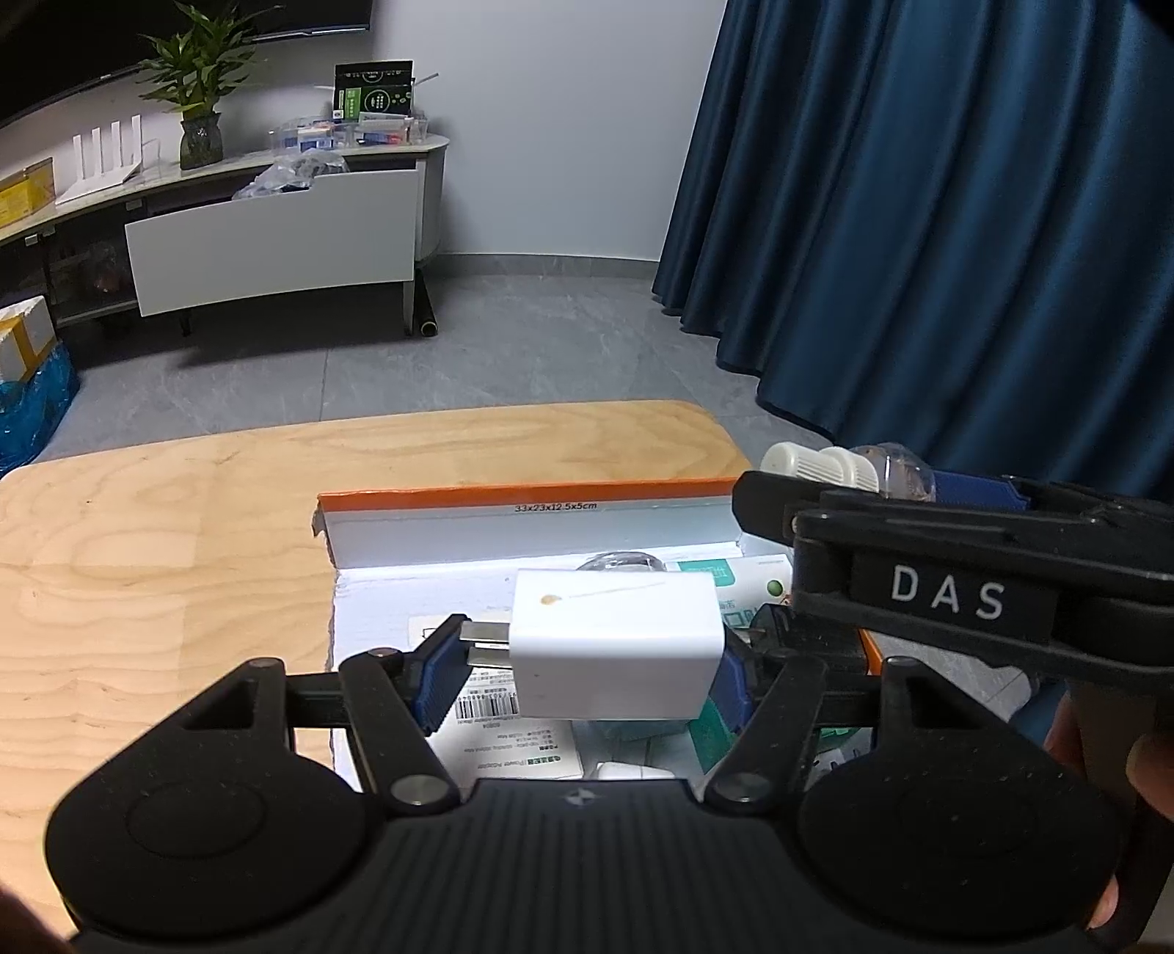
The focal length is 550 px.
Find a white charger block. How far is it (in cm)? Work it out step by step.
Pixel: (605, 643)
Endpoints: (509, 643), (723, 647)
Size in pixels = √((723 - 509)² + (647 - 643)²) = 214 px
Actual size ≈ 4.5 cm
Depth = focal length · actual size / size in pixels = 550 · 4.5 / 214 = 11.6 cm
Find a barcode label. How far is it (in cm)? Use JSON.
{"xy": [495, 704], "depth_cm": 17.5}
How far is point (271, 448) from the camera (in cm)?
26.9
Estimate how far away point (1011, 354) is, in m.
0.578
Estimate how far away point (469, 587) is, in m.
0.229
